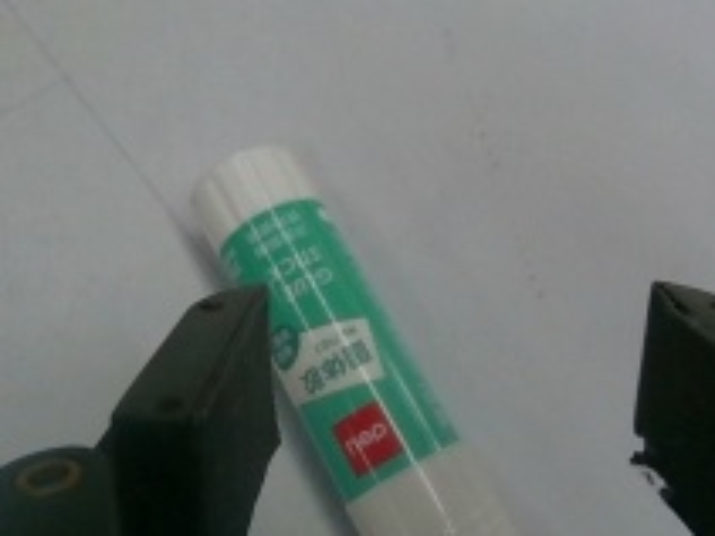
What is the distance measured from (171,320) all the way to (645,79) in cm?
13.9

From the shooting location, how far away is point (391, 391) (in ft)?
0.449

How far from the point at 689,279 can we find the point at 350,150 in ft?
0.292

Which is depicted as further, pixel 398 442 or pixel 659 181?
pixel 659 181

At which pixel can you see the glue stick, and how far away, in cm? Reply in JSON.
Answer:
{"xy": [354, 402], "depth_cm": 13.6}

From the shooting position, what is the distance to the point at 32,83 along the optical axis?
18.6cm

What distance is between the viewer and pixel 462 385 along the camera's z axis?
0.534 feet

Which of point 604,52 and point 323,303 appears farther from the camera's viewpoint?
point 604,52

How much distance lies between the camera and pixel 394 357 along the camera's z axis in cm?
14.1

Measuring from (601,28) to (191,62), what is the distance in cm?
11.1

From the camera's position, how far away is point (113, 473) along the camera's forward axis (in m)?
0.069

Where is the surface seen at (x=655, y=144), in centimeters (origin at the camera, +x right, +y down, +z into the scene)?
(7.8, -3.2, 19.0)

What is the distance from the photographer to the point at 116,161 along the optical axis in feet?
0.587

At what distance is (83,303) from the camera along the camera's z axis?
165 millimetres

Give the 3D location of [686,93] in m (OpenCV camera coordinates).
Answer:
(0.089, -0.047, 0.197)

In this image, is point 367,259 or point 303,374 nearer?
point 303,374

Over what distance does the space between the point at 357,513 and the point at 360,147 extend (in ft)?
0.295

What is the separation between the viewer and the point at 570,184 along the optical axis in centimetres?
18.4
